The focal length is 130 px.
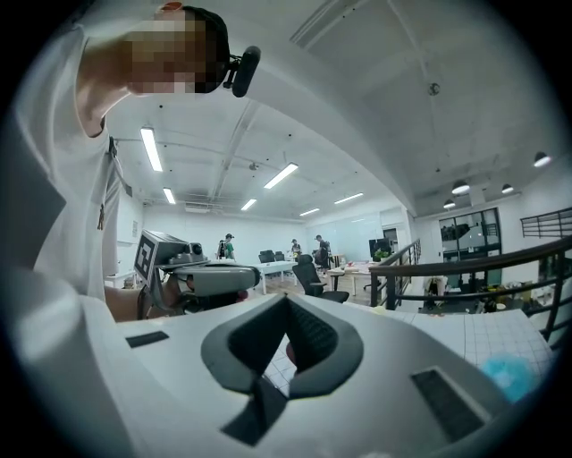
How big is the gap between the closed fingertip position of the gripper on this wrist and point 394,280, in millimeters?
1212

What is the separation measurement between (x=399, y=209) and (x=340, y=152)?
142.82 inches

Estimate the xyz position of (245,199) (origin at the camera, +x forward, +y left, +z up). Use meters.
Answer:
(6.427, 2.049, 1.300)

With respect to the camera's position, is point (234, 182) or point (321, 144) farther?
point (234, 182)

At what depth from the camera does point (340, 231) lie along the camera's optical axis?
6212mm

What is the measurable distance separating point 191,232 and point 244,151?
4.116 meters

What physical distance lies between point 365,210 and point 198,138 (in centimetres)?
642.3

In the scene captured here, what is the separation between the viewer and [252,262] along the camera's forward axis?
6.106m

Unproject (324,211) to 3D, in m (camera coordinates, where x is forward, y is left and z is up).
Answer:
(6.928, -2.022, 0.725)

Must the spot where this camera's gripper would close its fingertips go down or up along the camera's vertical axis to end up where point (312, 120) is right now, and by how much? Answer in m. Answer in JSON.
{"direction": "up", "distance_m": 0.864}

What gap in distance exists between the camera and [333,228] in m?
6.451

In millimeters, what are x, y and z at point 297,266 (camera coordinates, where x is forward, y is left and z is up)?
(2214, -178, -693)

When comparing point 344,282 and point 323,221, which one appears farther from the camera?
point 323,221

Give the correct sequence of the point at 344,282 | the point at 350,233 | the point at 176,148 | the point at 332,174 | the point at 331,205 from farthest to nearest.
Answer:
the point at 331,205 > the point at 350,233 > the point at 332,174 > the point at 344,282 > the point at 176,148

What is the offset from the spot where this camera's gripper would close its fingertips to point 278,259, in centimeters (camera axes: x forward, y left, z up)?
(644.2, 40.5, -167.2)

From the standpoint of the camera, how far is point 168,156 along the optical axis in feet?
8.556

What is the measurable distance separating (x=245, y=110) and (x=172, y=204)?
17.446 feet

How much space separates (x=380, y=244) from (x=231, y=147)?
172.96 inches

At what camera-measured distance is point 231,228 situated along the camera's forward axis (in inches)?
236.72

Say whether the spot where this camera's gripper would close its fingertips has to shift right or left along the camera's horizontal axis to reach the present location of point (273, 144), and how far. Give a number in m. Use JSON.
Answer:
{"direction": "left", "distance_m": 0.322}

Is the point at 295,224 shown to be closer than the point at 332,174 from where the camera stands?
No

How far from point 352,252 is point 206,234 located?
6534 mm

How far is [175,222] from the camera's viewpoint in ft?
15.629

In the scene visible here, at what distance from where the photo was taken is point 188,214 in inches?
201.09

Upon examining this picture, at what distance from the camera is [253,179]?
15.680ft

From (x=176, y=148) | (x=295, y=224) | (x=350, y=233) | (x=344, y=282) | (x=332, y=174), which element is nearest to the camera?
(x=176, y=148)

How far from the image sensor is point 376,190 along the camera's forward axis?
523.1cm
